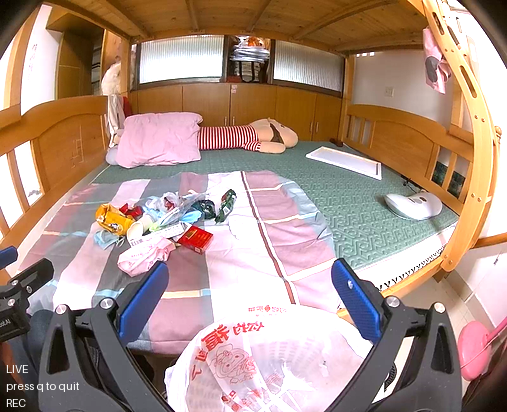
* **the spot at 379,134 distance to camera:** 1.19m
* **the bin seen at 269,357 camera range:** 0.27m
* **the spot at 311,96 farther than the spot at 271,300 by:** 1.14m
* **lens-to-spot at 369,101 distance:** 1.26m
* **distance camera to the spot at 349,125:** 1.57m
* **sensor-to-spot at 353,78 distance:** 1.37m
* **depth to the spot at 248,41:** 1.33m
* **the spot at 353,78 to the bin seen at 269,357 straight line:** 2.06m
